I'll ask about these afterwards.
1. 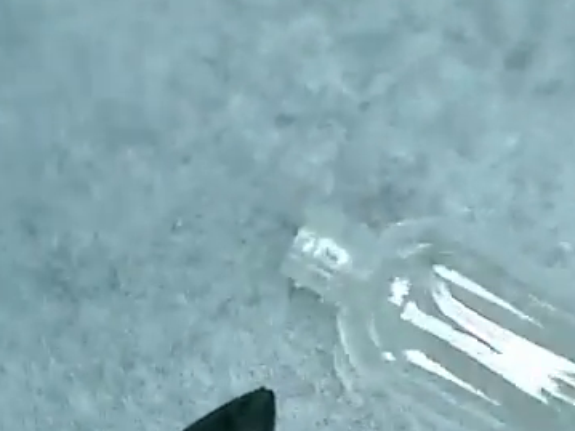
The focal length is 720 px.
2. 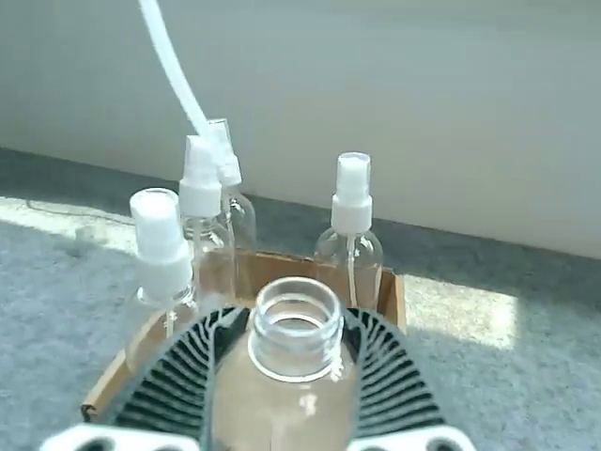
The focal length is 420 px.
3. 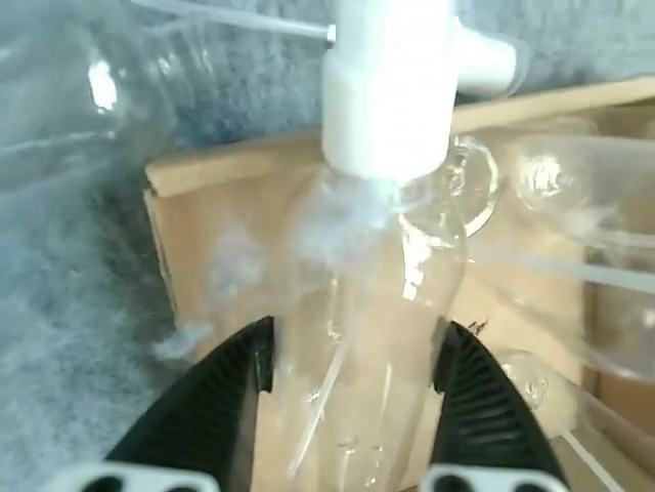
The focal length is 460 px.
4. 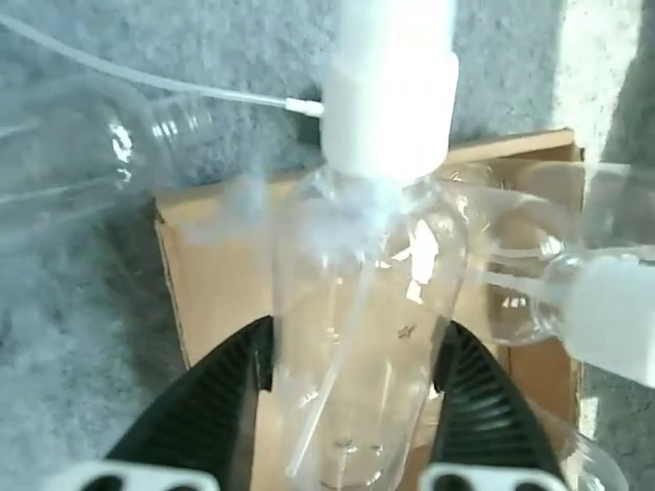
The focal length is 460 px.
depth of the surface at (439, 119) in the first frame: 166 millimeters
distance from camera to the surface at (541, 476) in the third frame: 75 millimeters
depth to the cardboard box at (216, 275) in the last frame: 176 millimeters
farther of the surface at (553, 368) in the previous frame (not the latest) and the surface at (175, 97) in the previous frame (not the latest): the surface at (553, 368) in the previous frame (not the latest)
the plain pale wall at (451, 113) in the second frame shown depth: 408 millimeters
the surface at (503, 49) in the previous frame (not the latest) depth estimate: 136 millimeters
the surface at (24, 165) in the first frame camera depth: 196 millimeters
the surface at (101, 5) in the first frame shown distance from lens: 178 millimeters
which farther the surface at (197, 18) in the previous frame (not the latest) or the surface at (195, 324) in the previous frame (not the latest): the surface at (195, 324) in the previous frame (not the latest)
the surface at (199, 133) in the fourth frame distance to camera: 165 millimeters
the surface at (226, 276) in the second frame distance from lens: 253 millimeters
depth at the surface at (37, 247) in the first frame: 203 millimeters
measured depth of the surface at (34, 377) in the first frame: 217 millimeters
